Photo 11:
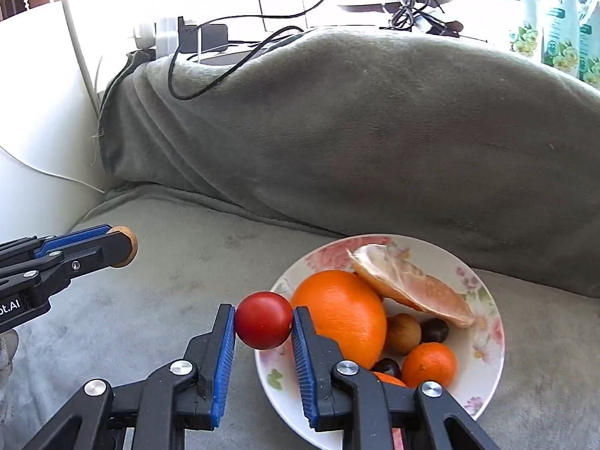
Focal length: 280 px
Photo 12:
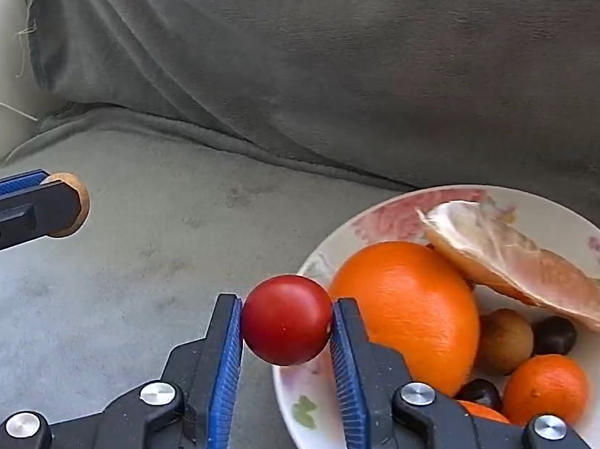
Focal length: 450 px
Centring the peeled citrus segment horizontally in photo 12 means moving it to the left.
